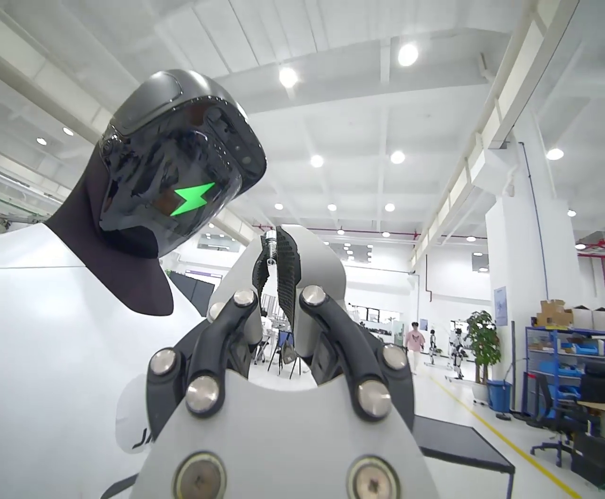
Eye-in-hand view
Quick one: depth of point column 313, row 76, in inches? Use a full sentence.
From the viewpoint of this photo, point column 313, row 76 is 170 in away.
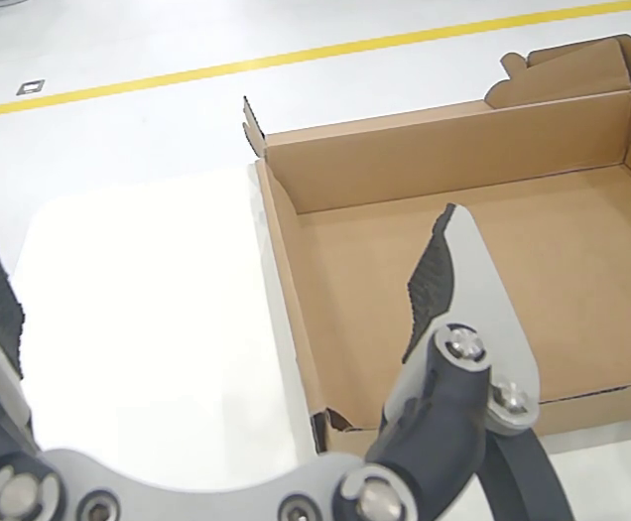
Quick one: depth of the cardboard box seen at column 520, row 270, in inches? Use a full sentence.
From the viewpoint of this photo, the cardboard box seen at column 520, row 270 is 15 in away.
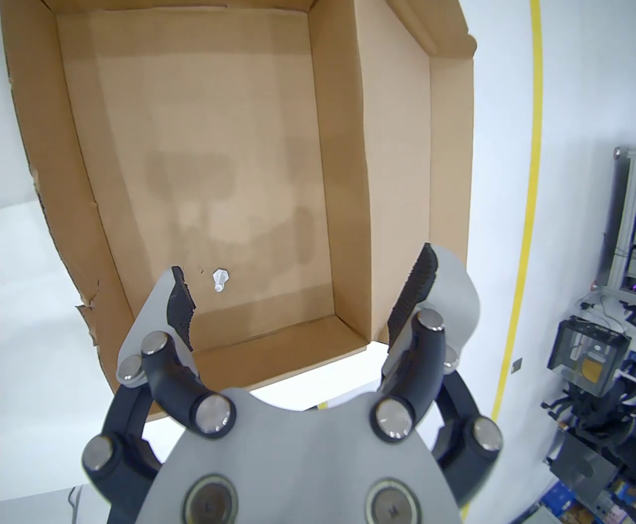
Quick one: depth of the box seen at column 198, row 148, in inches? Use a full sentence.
From the viewpoint of this photo, the box seen at column 198, row 148 is 8 in away.
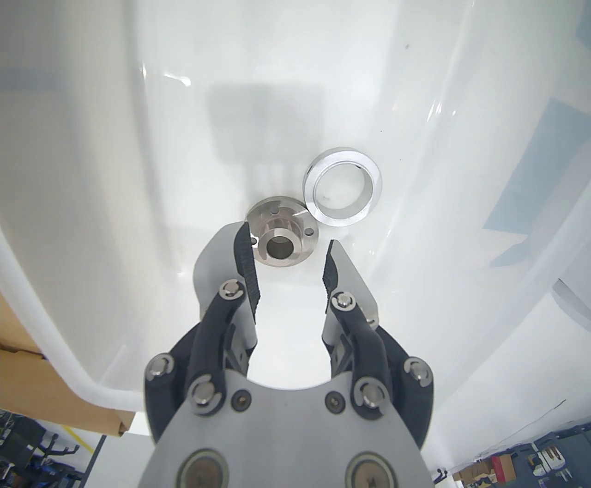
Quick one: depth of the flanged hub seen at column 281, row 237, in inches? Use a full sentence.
From the viewpoint of this photo, the flanged hub seen at column 281, row 237 is 6 in away.
